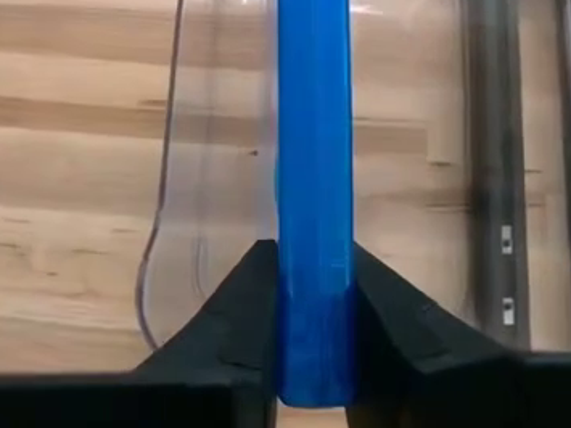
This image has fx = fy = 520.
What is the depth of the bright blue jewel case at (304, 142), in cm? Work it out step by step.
Physical size ≈ 1.3 cm
Edge pixels: (277, 143), (351, 142)
Size in pixels = √((351 − 277)² + (143 − 142)²) = 74 px
Distance from the camera = focal length × physical size ÷ size in pixels = 520 × 1.3 ÷ 74 = 9.1 cm
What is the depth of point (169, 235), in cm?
28.1
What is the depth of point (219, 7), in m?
0.311
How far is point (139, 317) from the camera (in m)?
0.271
